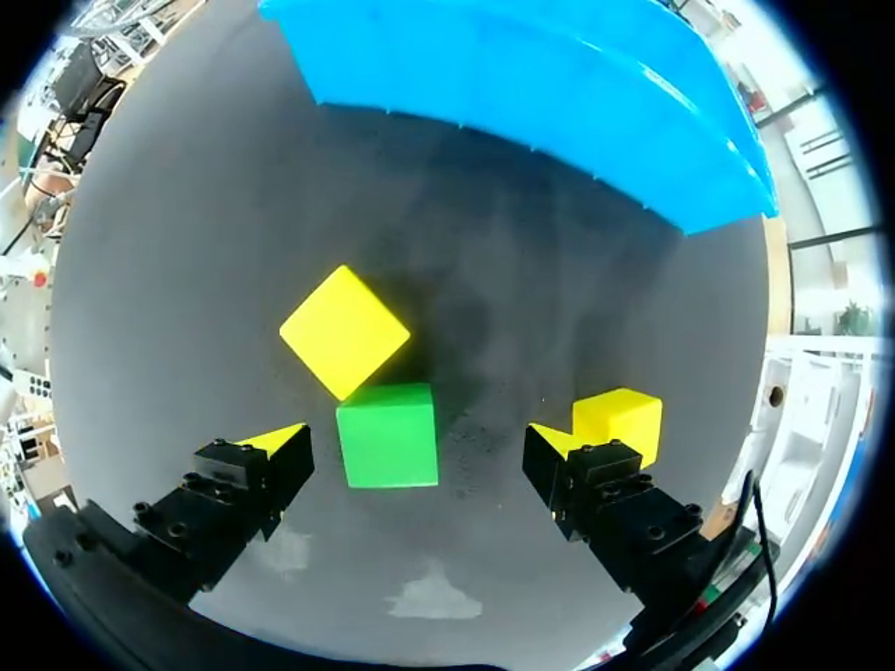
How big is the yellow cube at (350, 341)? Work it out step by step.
Actual size ≈ 2.9 cm
Opposite edges: (308, 296), (377, 369)
Size in the image = √((377 − 308)² + (369 − 296)²) = 100 px
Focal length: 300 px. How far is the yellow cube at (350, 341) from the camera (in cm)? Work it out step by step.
Distance = focal length × actual size ÷ size in the image = 300 × 2.9 ÷ 100 = 8.7 cm
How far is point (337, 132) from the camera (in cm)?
11.0
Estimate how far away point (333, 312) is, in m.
0.081
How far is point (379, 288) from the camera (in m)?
0.110
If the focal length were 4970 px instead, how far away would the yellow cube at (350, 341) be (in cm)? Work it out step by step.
Distance = focal length × actual size ÷ size in the image = 4970 × 2.9 ÷ 100 = 144.1 cm
